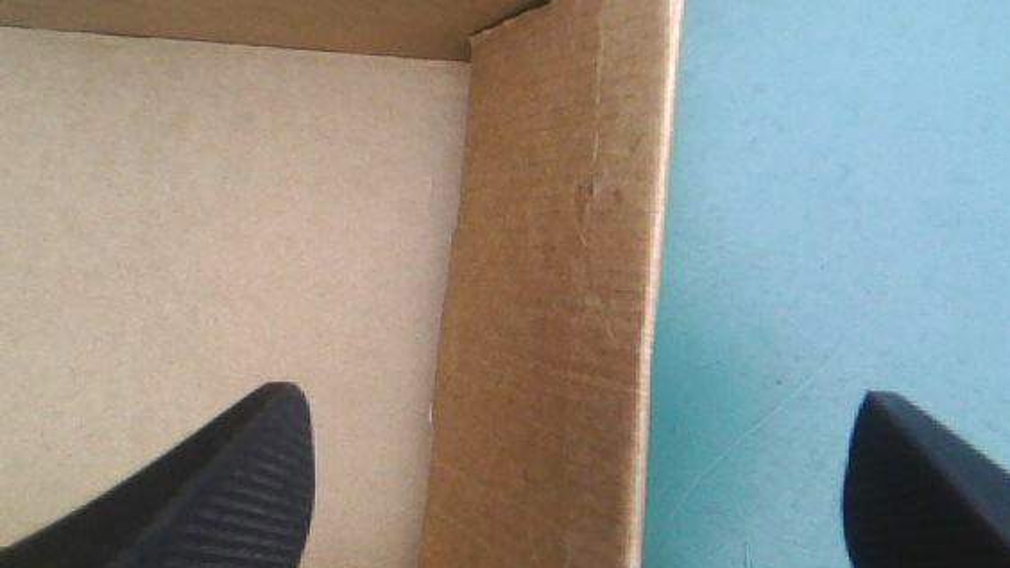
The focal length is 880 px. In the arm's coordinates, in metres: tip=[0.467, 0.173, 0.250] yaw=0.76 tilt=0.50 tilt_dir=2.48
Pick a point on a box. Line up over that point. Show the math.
Box: pixel (341, 154)
Where the gripper would land: (613, 383)
Offset right in the picture ≈ -0.090 m
Offset up in the picture ≈ 0.073 m
Picture right, in the arm's axes = (cos(yaw), sin(yaw)) = (cos(0.76), sin(0.76)) = (0.725, 0.689)
Picture up, in the arm's axes = (-sin(yaw), cos(yaw)) = (-0.689, 0.725)
Move = offset right * picture right + offset up * picture up = -0.090 * (0.725, 0.689) + 0.073 * (-0.689, 0.725) = (-0.116, -0.009) m
New position = tip + move = (0.467, 0.173) + (-0.116, -0.009) = (0.351, 0.164) m
Length of the move = sqrt((-0.116)^2 + (-0.009)^2) = 0.116 m
Lined up to begin with (within 0.02 m)? 0.116 >= 0.02, so no
